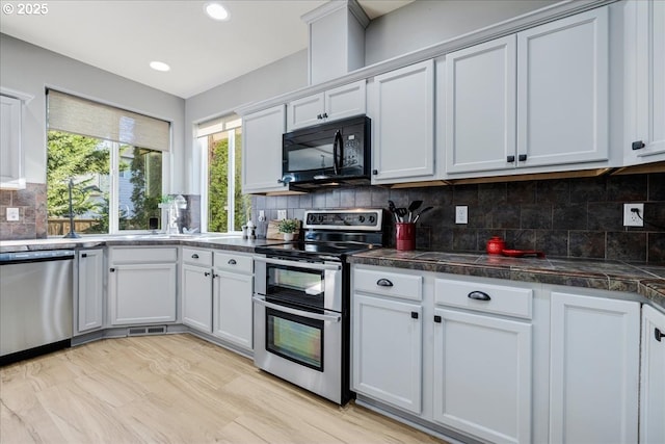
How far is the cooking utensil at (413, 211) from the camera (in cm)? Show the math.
Edges: (416, 200), (411, 222)
Actual size ~ 15.5 cm
Size in the image = sqrt((416 - 411)**2 + (222 - 200)**2) = 23 px
Focal length ~ 300 px
Distance from the camera = focal length * actual size / size in the image = 300 * 15.5 / 23 = 202.2 cm
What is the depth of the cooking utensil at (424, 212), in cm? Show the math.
Edges: (413, 222), (433, 206)
Actual size ~ 18.3 cm
Size in the image = sqrt((433 - 413)**2 + (222 - 206)**2) = 26 px
Distance from the camera = focal length * actual size / size in the image = 300 * 18.3 / 26 = 211.2 cm
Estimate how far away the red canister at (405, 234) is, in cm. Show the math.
Edges: (405, 222), (405, 251)
Actual size ~ 19.6 cm
Size in the image = 251 - 222 = 29 px
Distance from the camera = focal length * actual size / size in the image = 300 * 19.6 / 29 = 202.8 cm
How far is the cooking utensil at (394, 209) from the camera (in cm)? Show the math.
Edges: (388, 200), (397, 219)
Actual size ~ 15.6 cm
Size in the image = sqrt((397 - 388)**2 + (219 - 200)**2) = 21 px
Distance from the camera = focal length * actual size / size in the image = 300 * 15.6 / 21 = 222.9 cm
